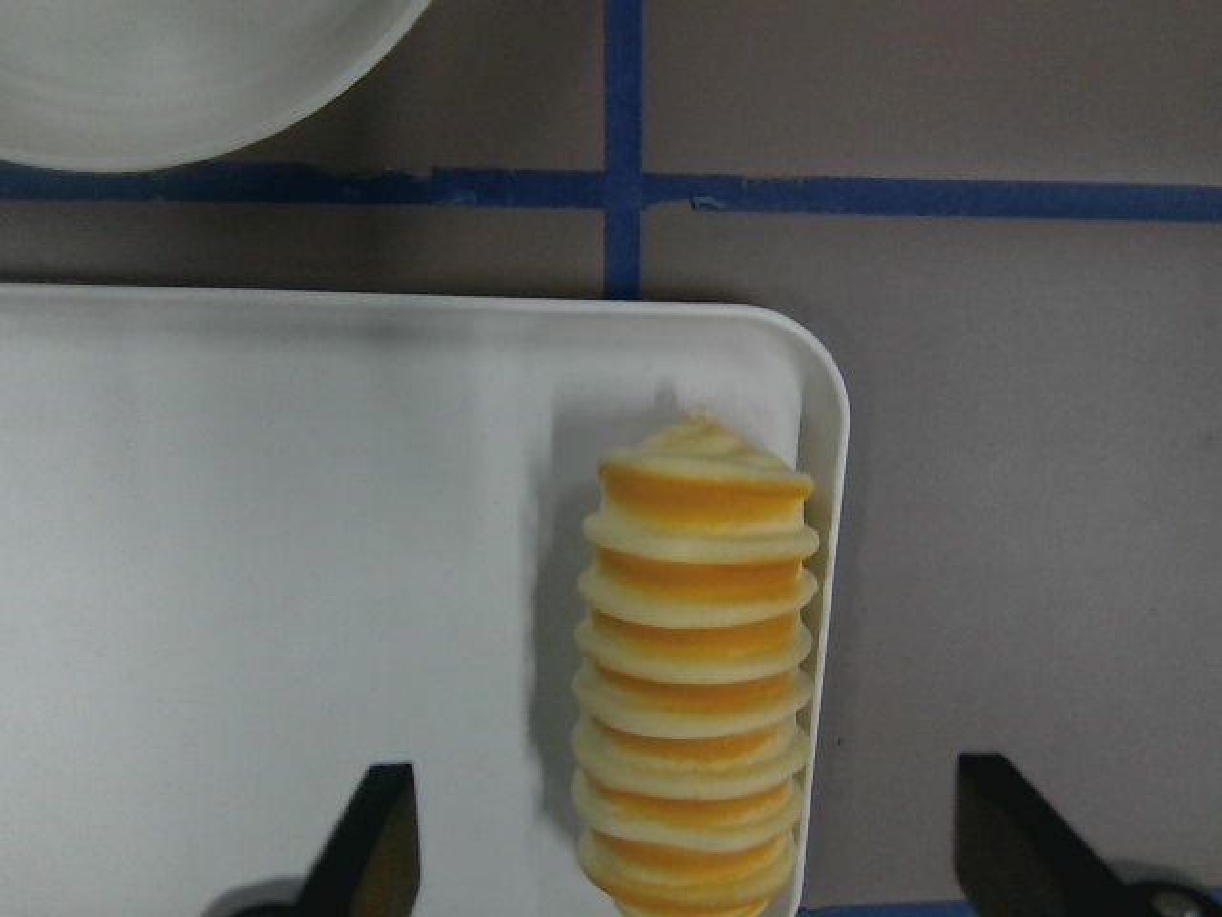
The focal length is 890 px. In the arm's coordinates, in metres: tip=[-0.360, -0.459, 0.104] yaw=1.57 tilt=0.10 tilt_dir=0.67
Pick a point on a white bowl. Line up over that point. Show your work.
White bowl: at (111, 85)
Spot straight below the gripper: (643, 632)
Offset right in the image ≈ -0.129 m
Offset up in the image ≈ 0.140 m
Image right, in the arm's axes = (cos(yaw), sin(yaw)) = (cos(1.57), sin(1.57)) = (0.001, 1.000)
Image up, in the arm's axes = (-sin(yaw), cos(yaw)) = (-1.000, 0.001)
Move = offset right × image right + offset up × image up = -0.129 × (0.001, 1.000) + 0.140 × (-1.000, 0.001) = (-0.140, -0.129) m
Target = tip + move = (-0.360, -0.459) + (-0.140, -0.129) = (-0.500, -0.588) m
Distance to move = √((-0.140)² + (-0.129)²) = 0.190 m
Lined up to begin with (within 0.02 m)? 0.190 ≥ 0.02, so no
